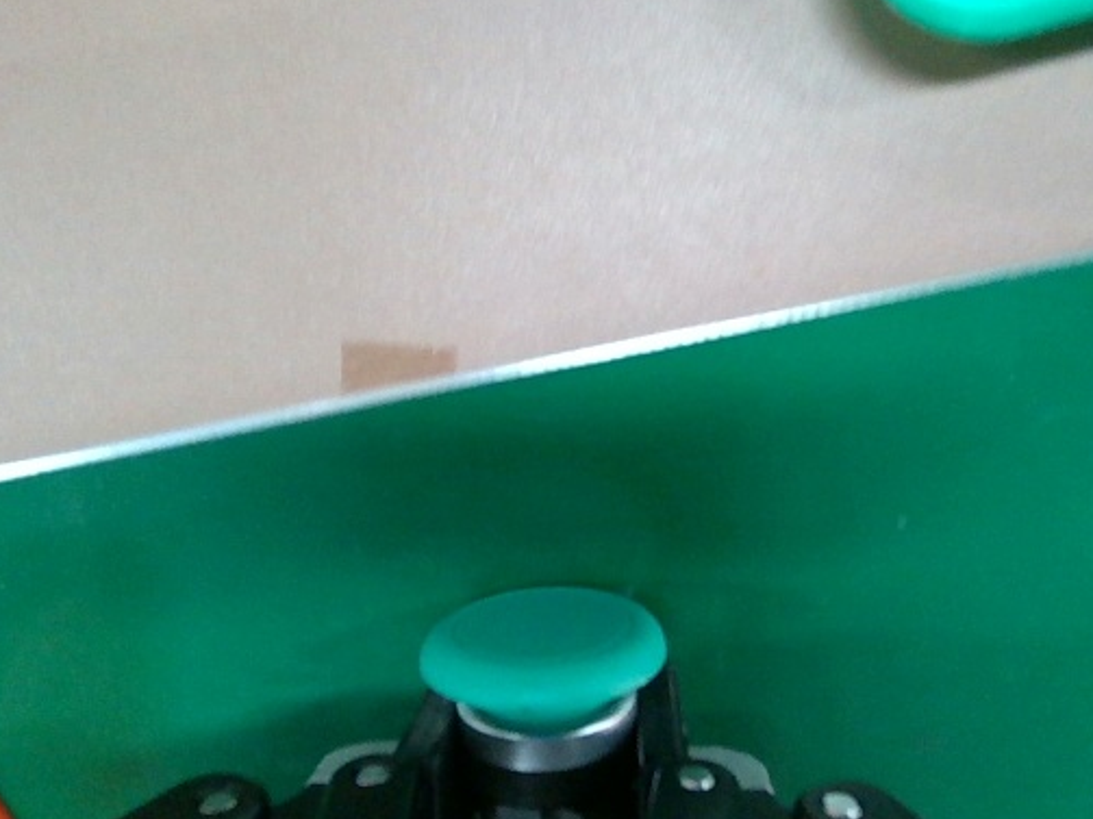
Input: The green button — how wide is it in reality in cm? Round it. Just the number.
Output: 4
Input: Please tell me the depth of the green button as seen from the camera. I need it in cm. Round it. Just the number.
Output: 13
